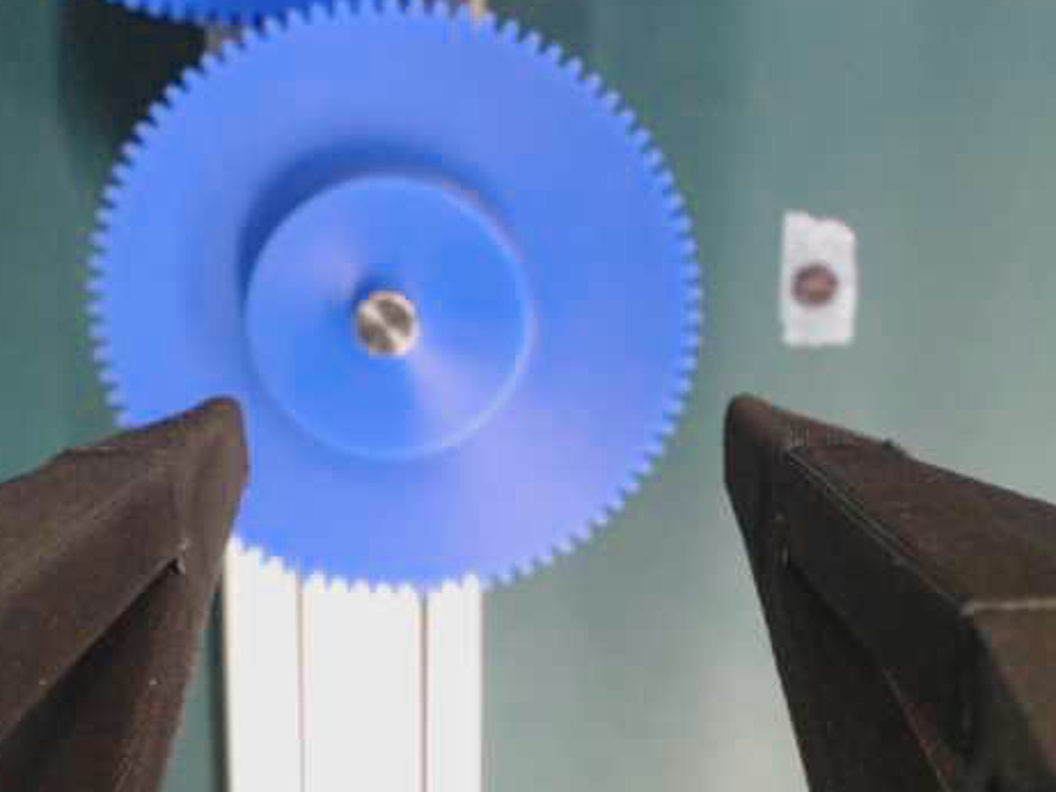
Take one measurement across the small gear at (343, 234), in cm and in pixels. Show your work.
True size ≈ 12.3 cm
Endpoints: (186, 80), (619, 505)
Size in pixels = √((619 - 186)² + (505 - 80)²) = 607 px
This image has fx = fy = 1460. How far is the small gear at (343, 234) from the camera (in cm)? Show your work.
Depth = focal length × true size / size in pixels = 1460 × 12.3 / 607 = 29.6 cm
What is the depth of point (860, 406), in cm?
37.0
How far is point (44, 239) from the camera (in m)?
0.361
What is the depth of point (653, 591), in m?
0.379
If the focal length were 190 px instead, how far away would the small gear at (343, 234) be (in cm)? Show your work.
Depth = focal length × true size / size in pixels = 190 × 12.3 / 607 = 3.9 cm
